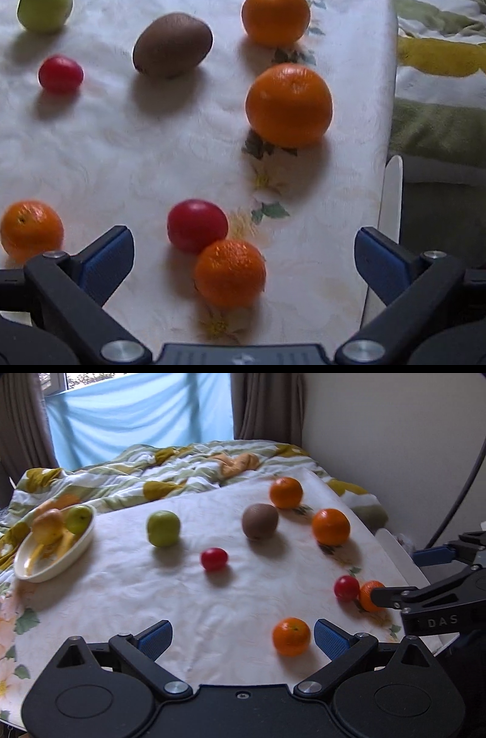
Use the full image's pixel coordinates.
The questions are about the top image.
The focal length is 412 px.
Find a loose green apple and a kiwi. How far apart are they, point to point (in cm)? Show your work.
Loose green apple: pixel (45, 5), depth ≈ 31.2 cm
Kiwi: pixel (172, 45), depth ≈ 28.5 cm
Difference across the image ≈ 12.8 cm
Depth difference = 31.2 − 28.5 = 2.7 cm
Total distance = √(difference across the image² + depth difference²) = √(12.8² + 2.7²) = 13.1 cm
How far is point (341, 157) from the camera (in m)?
0.262
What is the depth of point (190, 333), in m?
0.187
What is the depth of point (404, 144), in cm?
48.3
